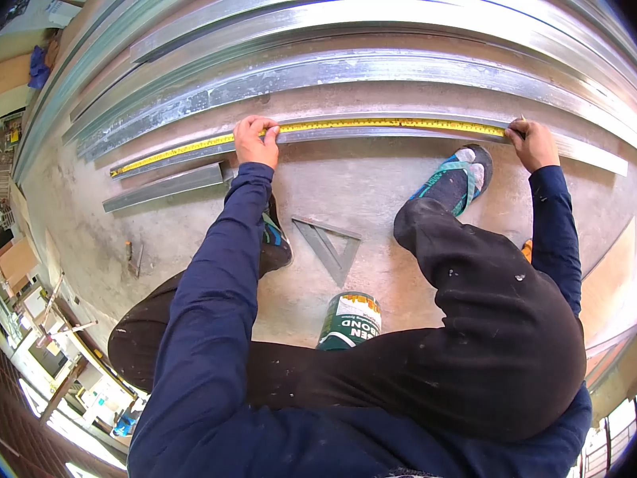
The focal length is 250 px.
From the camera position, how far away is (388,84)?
1.362ft

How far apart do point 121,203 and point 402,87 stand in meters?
0.897

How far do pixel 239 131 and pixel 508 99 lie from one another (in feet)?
1.904

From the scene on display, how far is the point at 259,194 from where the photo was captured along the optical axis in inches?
15.86

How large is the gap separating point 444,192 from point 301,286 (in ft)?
1.534

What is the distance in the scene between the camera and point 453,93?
388mm

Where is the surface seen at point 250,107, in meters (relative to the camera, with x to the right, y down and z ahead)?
(-0.151, -0.296, 0.482)

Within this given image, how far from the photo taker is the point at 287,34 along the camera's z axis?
0.342 meters

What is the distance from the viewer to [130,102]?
44.6 cm

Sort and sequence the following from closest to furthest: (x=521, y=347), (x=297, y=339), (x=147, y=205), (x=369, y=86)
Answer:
(x=521, y=347) < (x=369, y=86) < (x=147, y=205) < (x=297, y=339)

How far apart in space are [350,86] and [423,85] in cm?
15.5

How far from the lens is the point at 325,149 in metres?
0.501

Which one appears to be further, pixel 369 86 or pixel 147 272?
pixel 147 272

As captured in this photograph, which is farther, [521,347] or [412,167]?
[412,167]

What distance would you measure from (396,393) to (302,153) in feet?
1.568

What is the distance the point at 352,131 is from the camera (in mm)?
436

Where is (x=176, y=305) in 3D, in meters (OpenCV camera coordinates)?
(-0.177, 0.084, 0.264)

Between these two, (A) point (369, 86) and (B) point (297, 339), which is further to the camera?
(B) point (297, 339)

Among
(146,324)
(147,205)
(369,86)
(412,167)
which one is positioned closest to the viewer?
(146,324)

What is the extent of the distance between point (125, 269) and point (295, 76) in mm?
1105

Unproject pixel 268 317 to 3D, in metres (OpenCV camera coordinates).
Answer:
(-0.167, 0.269, 0.797)

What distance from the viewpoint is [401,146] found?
0.463 metres

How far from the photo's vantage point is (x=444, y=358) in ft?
0.676
